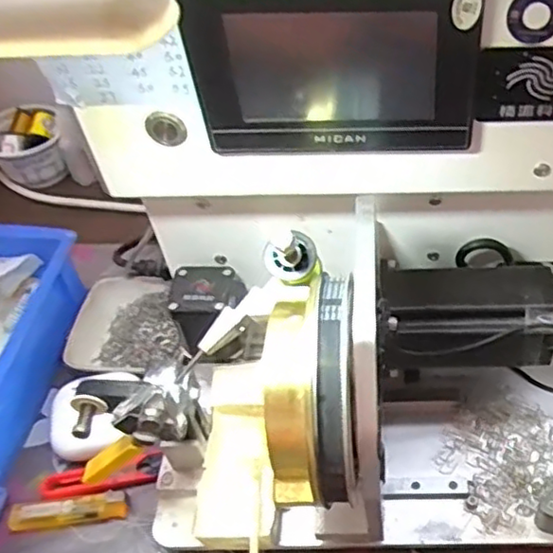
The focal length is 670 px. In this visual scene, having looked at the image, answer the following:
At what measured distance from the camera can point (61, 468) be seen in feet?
1.73

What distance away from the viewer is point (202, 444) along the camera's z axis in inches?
17.78

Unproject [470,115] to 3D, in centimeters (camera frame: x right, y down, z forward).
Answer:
(9.8, -8.0, 33.4)

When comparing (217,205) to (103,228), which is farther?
(103,228)

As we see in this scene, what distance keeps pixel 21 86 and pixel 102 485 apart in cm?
45.1

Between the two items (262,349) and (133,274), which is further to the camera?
(133,274)

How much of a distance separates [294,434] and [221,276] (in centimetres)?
18.3

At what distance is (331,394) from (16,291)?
15.47 inches

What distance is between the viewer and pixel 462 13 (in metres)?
0.30

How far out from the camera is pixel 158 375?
1.338 feet

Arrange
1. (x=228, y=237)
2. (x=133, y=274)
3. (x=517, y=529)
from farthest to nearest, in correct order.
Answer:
(x=133, y=274)
(x=228, y=237)
(x=517, y=529)

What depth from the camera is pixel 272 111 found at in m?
0.38

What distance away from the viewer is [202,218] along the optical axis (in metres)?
0.46

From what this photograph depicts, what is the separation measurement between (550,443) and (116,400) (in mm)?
287

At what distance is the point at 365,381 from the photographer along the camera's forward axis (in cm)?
30.8

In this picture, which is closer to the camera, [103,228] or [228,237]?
[228,237]

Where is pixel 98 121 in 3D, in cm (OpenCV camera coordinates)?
(-8.7, -7.7, 37.0)

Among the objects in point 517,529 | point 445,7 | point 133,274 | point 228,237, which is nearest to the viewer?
point 445,7

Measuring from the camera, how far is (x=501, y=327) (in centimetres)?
40.2

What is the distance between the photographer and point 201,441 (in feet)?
1.48

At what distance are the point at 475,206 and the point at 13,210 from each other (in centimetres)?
51.3

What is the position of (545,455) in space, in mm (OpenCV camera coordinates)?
(186, 124, 435)

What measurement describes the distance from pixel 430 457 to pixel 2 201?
522mm
